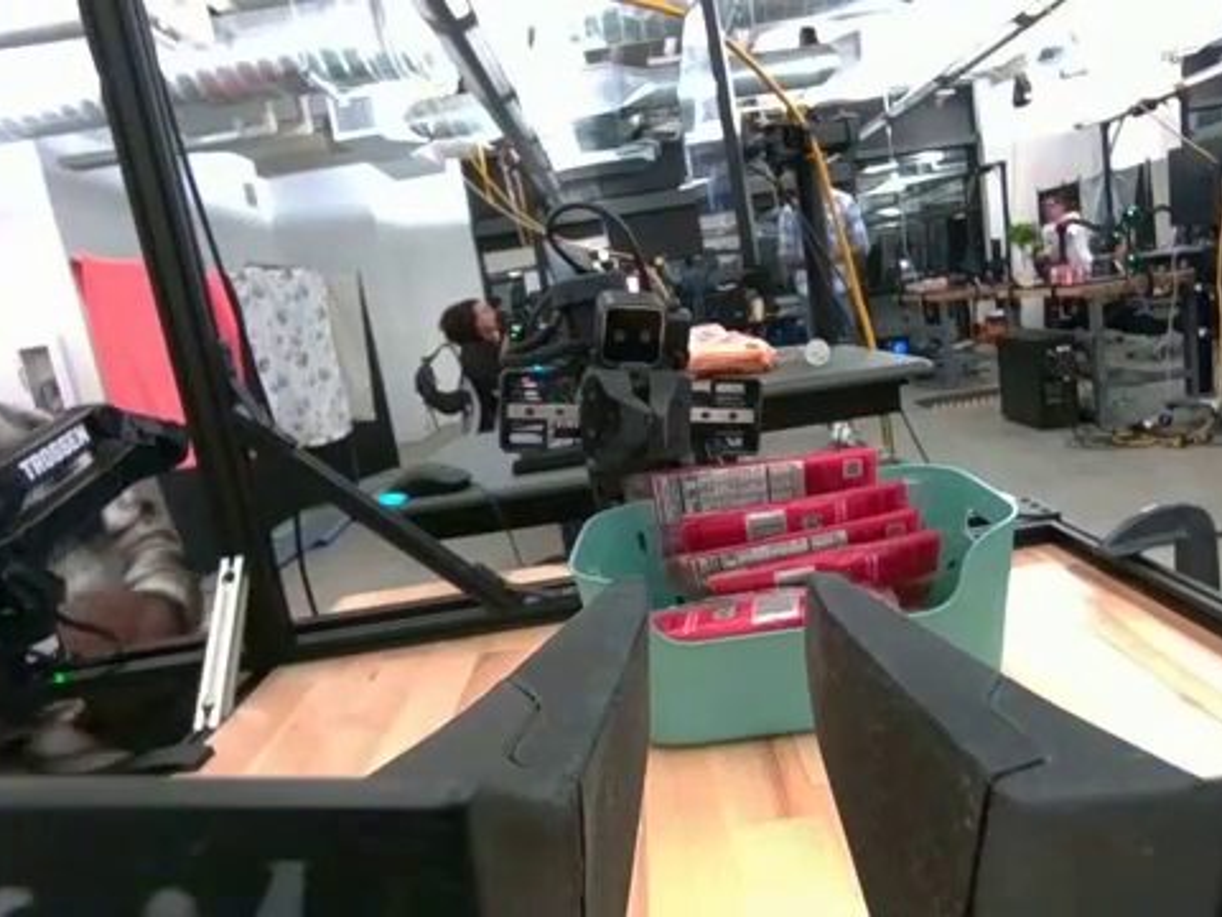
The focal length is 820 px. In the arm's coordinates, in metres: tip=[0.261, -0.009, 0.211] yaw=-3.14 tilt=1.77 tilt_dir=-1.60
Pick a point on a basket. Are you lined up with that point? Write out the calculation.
Basket: pixel (729, 691)
Going straight down, the gripper lands: below the image
Error right in the image: about 0.009 m
Error up in the image: about 0.355 m
Image right, in the arm's axes = (cos(yaw), sin(yaw)) = (cos(-3.14), sin(-3.14)) = (-1.000, -0.002)
Image up, in the arm's axes = (-sin(yaw), cos(yaw)) = (0.002, -1.000)
Move = error right * image right + error up * image up = 0.009 * (-1.000, -0.002) + 0.355 * (0.002, -1.000) = (-0.008, -0.355) m
New position = tip + move = (0.261, -0.009) + (-0.008, -0.355) = (0.253, -0.364) m
Length of the move = sqrt((-0.008)^2 + (-0.355)^2) = 0.355 m
Lined up (within 0.02 m)? 0.355 >= 0.02, so no
